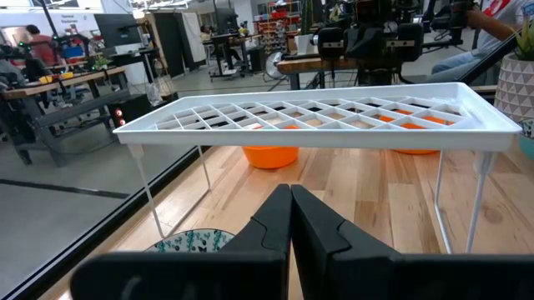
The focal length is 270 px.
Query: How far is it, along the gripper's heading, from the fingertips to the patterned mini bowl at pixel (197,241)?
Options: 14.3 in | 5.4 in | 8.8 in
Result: 5.4 in
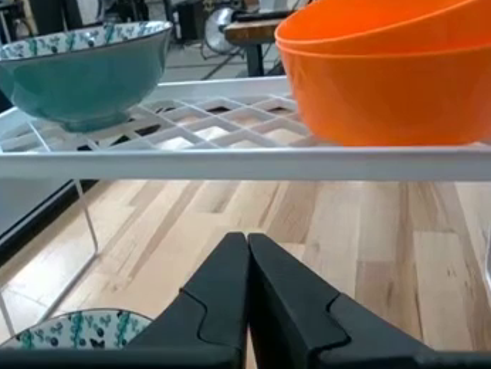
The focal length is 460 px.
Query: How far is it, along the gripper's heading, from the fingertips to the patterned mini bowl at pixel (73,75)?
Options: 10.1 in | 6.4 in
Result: 6.4 in
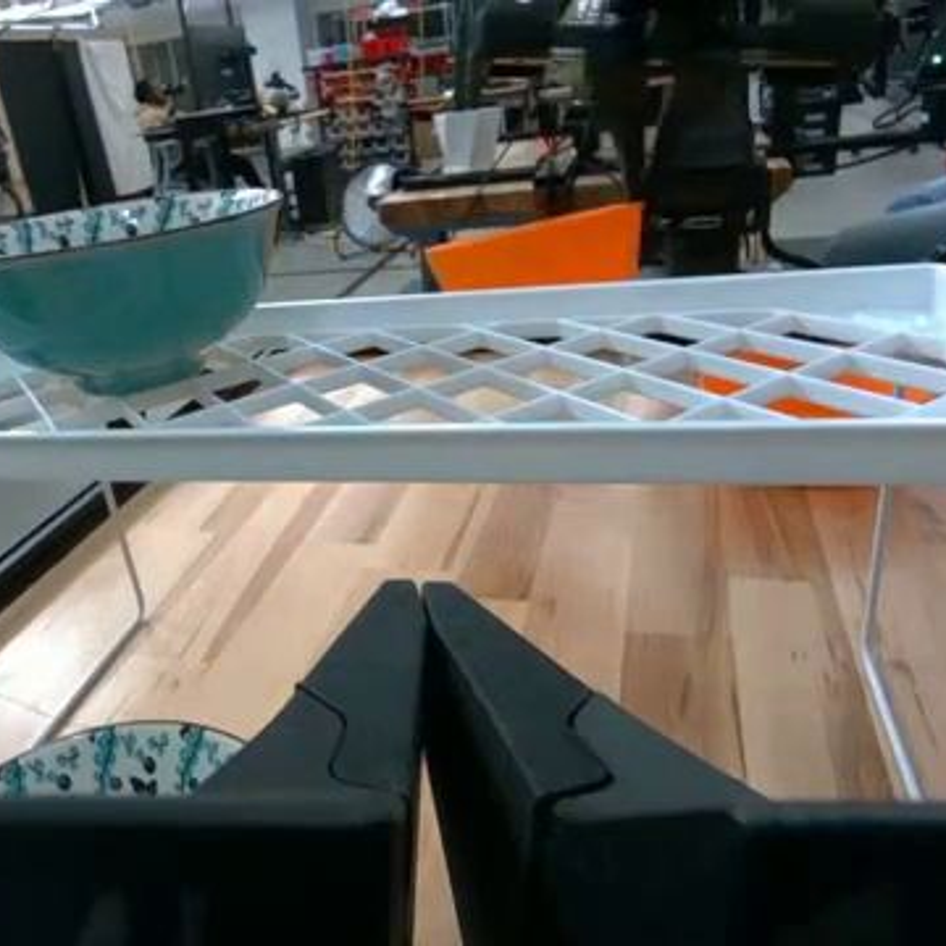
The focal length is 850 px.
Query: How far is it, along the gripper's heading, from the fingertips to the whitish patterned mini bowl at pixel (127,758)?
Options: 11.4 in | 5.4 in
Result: 5.4 in
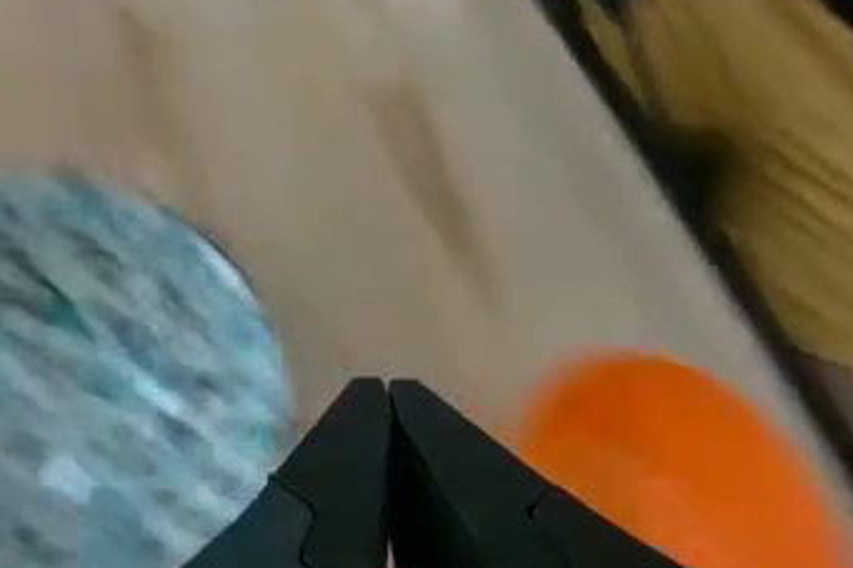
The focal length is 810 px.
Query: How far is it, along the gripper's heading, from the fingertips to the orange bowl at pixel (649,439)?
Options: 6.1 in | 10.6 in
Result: 6.1 in
